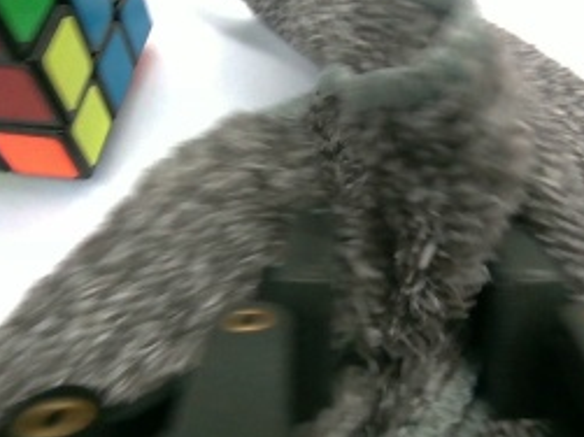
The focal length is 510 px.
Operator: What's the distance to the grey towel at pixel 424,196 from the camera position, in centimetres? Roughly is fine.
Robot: ~8 cm.
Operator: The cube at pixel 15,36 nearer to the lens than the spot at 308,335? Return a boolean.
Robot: False
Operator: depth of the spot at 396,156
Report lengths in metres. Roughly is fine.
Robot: ~0.08 m.
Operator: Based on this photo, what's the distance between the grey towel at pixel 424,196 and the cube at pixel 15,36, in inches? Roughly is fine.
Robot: ~3 in.
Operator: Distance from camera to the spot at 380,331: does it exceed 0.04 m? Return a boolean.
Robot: True
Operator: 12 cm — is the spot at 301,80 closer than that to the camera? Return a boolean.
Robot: False
